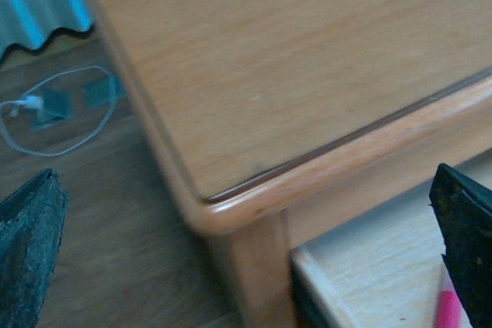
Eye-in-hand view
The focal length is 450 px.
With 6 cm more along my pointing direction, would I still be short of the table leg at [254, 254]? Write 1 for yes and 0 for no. 1
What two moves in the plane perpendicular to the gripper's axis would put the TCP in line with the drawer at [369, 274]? right by 6 in and down by 10 in
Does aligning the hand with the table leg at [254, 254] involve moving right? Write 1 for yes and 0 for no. 1
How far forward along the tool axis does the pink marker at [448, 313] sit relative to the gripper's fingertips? approximately 5 in
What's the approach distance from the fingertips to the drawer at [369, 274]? approximately 7 in
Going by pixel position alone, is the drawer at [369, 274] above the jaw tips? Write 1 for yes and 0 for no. 0
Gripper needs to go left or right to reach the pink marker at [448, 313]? right
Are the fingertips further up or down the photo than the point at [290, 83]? down
